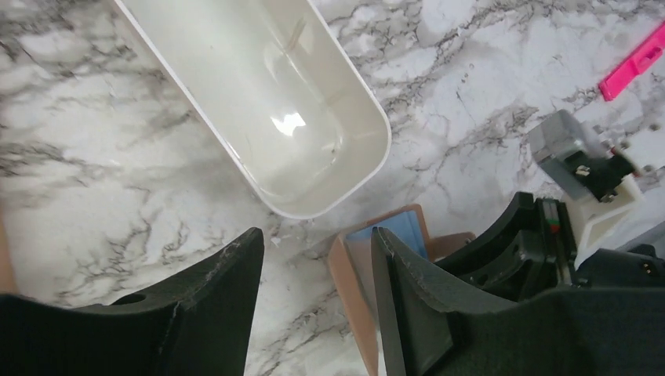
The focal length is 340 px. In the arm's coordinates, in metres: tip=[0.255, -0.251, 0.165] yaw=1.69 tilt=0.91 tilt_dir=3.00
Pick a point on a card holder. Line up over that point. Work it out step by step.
Card holder: at (353, 291)
Where the gripper would land: (270, 213)
Offset right in the picture ≈ 0.076 m
Offset up in the picture ≈ -0.075 m
Picture right, in the arm's axes = (cos(yaw), sin(yaw)) = (cos(1.69), sin(1.69)) = (-0.119, 0.993)
Picture up, in the arm's axes = (-sin(yaw), cos(yaw)) = (-0.993, -0.119)
Move = offset right * picture right + offset up * picture up = 0.076 * (-0.119, 0.993) + (-0.075) * (-0.993, -0.119) = (0.065, 0.084) m
Goal = tip + move = (0.255, -0.251) + (0.065, 0.084) = (0.320, -0.167) m
Distance to move = sqrt(0.065^2 + 0.084^2) = 0.106 m
Lined up before the move (within 0.02 m)? 0.106 >= 0.02, so no
